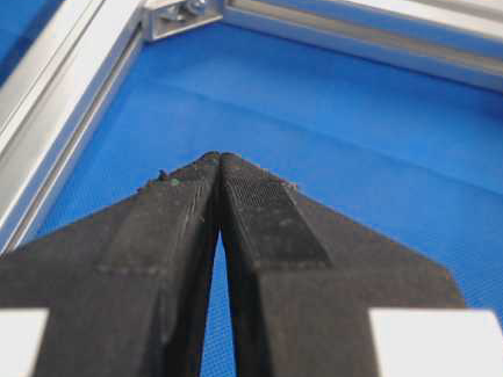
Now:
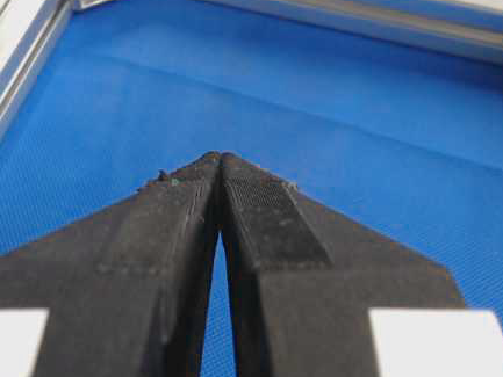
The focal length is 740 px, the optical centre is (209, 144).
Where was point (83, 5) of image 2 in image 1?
[154, 36]
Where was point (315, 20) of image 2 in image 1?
[382, 58]
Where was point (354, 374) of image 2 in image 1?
on the gripper
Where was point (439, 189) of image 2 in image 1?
out of view
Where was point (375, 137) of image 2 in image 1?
[442, 179]
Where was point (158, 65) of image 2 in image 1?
[226, 98]
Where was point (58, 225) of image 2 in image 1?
hidden
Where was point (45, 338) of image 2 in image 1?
on the gripper
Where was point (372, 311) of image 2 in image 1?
on the gripper
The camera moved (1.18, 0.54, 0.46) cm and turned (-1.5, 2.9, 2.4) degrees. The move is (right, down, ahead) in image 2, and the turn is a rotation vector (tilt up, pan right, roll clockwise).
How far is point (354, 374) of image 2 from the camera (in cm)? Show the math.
In image 1: it moves with the camera, so can't triangulate
Depth ≈ 6.5 cm
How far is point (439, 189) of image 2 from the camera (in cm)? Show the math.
In image 1: out of view, so can't triangulate
Depth ≈ 27.7 cm
